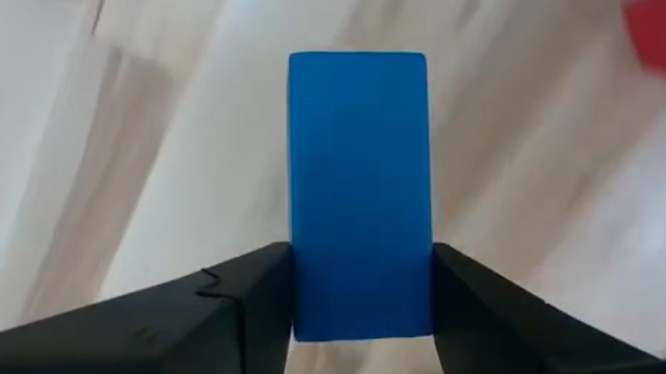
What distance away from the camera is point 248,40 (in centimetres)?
17.7

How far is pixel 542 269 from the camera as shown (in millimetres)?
222

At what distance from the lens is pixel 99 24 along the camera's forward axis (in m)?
0.17

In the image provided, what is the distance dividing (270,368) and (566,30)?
171 millimetres

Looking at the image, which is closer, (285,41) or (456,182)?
(285,41)

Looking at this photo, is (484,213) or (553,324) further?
(484,213)

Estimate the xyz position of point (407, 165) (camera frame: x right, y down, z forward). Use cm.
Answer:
(1.6, -0.5, 10.4)

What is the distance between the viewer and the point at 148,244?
205 mm

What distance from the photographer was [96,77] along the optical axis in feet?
0.58

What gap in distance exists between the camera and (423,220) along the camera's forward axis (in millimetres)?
103

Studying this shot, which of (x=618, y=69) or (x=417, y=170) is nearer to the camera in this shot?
(x=417, y=170)

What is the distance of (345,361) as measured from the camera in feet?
0.77

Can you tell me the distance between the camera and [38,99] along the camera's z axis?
179 millimetres

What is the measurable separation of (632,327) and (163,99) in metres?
0.24

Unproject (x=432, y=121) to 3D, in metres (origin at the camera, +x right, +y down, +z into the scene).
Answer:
(0.040, -0.027, 0.193)

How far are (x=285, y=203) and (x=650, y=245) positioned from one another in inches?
6.60

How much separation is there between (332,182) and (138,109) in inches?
4.57

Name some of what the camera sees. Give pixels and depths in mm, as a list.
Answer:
- blue block [357, 195]: 102 mm
